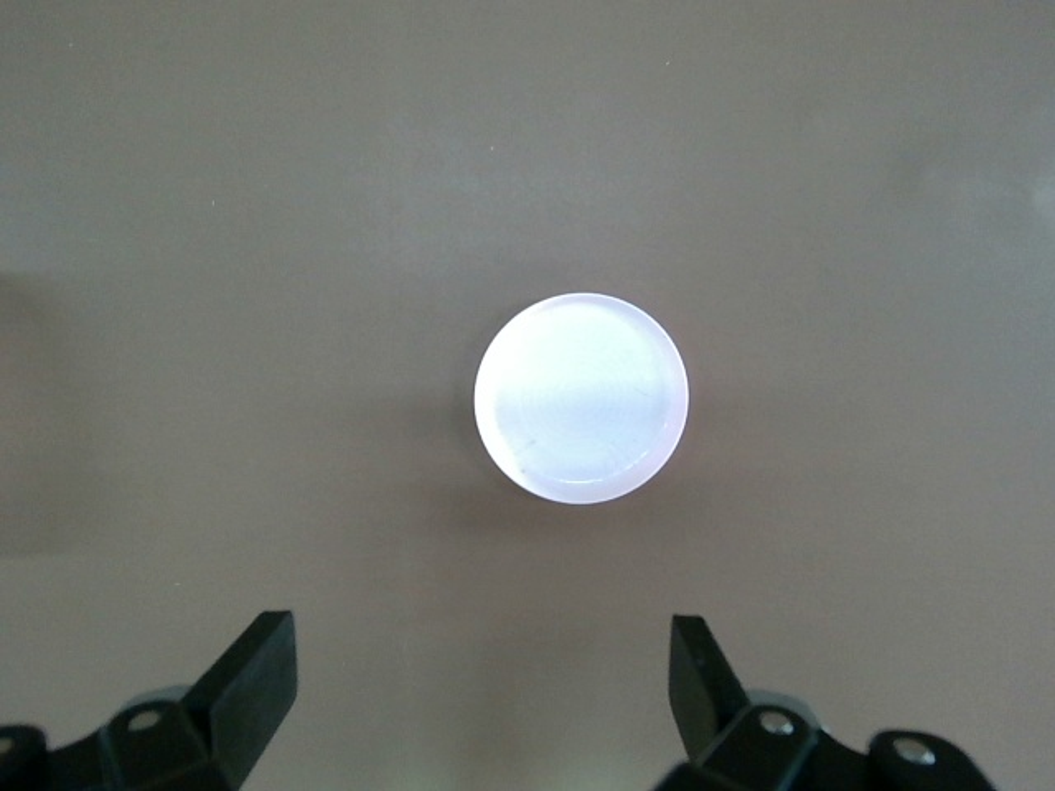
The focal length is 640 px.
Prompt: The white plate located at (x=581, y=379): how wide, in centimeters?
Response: 18.5 cm

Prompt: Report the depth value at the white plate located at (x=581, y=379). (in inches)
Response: 22.2 in

